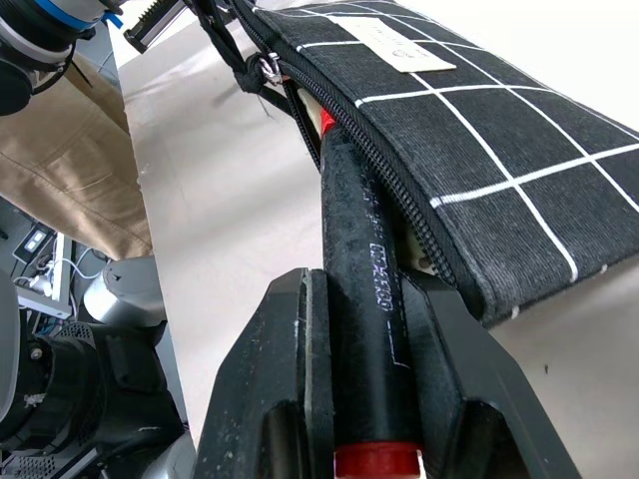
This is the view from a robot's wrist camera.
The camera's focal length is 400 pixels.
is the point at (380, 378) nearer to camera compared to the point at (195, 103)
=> Yes
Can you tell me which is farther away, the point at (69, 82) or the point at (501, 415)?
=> The point at (69, 82)
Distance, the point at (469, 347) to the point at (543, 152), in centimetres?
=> Around 8.5 cm
